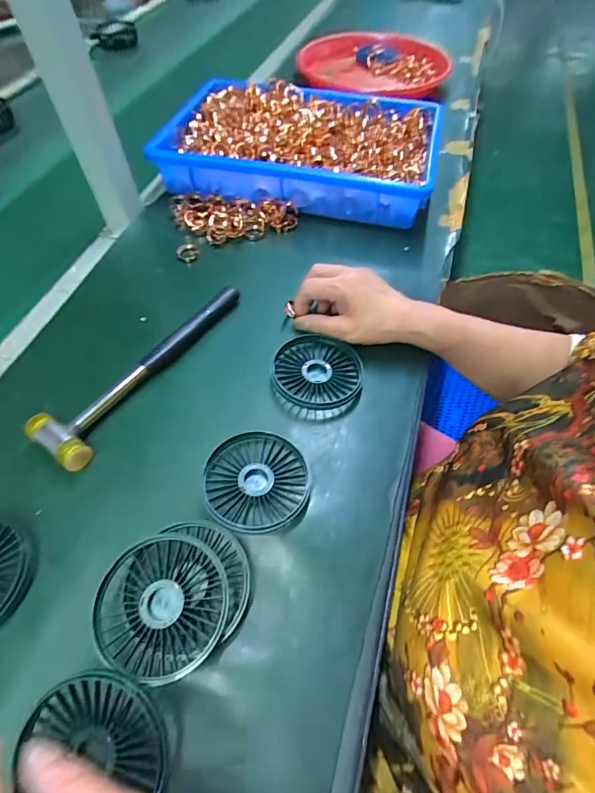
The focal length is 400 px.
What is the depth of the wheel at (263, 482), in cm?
33.6
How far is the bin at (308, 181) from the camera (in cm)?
59.5
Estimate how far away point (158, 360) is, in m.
0.388
